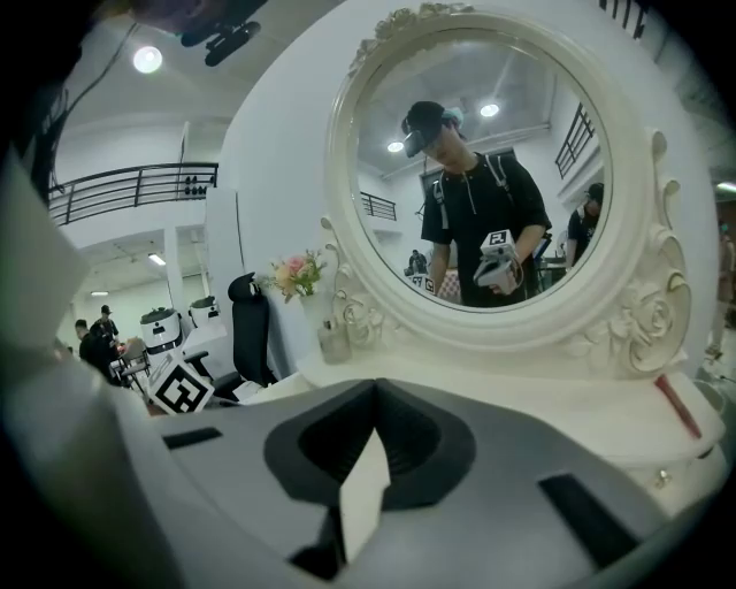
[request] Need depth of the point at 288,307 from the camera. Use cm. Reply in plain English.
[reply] 71.6 centimeters from the camera.
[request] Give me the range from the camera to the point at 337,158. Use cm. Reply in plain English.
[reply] Around 33.1 centimeters.
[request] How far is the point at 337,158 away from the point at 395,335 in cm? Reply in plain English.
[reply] It's about 40.7 centimeters.
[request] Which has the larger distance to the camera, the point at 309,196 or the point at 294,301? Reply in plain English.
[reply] That's the point at 294,301.
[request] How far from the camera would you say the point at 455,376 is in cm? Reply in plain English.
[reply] 24.9 centimeters or so.
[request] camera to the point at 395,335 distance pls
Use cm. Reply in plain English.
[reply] The point at 395,335 sits about 33.4 centimeters away.
